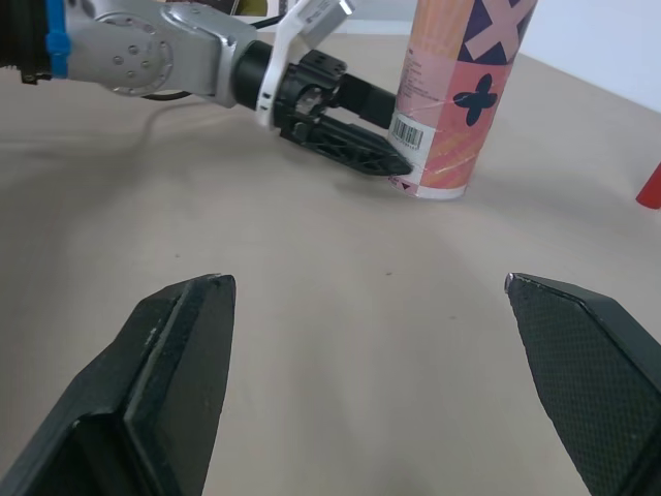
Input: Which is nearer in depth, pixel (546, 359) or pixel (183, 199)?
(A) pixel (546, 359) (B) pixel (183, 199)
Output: A
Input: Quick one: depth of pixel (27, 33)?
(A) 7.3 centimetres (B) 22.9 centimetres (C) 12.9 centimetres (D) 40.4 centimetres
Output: B
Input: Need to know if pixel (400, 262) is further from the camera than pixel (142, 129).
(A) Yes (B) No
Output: B
